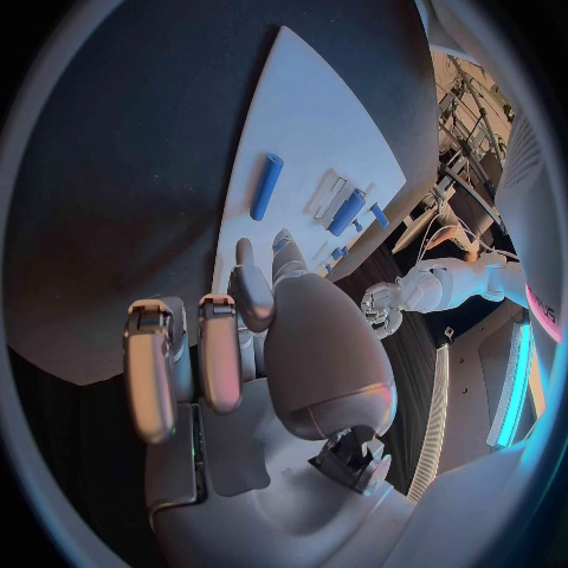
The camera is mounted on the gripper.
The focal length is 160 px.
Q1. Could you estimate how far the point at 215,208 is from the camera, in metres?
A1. approx. 0.130 metres

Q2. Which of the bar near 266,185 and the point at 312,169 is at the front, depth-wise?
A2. the bar near 266,185

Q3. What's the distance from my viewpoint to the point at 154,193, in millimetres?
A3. approx. 88 millimetres

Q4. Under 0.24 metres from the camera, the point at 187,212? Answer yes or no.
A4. yes

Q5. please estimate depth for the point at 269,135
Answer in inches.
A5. approx. 4.0 inches

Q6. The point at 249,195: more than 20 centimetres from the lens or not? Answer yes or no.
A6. no

